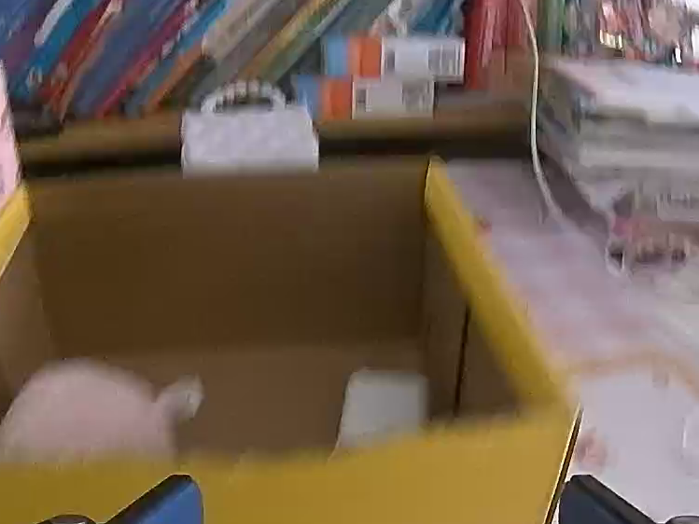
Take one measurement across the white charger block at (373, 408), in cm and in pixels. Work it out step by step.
True size: about 4.3 cm
Opposite edges: (342, 408), (427, 408)
Size in the image = 427 - 342 = 85 px
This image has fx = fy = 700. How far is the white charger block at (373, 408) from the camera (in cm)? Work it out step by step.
Distance = focal length * true size / size in the image = 700 * 4.3 / 85 = 35.4 cm
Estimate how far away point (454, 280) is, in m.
0.335
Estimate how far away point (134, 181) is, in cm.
36.1
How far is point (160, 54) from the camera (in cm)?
67.8
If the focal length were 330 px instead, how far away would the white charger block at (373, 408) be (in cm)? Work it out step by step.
Distance = focal length * true size / size in the image = 330 * 4.3 / 85 = 16.7 cm
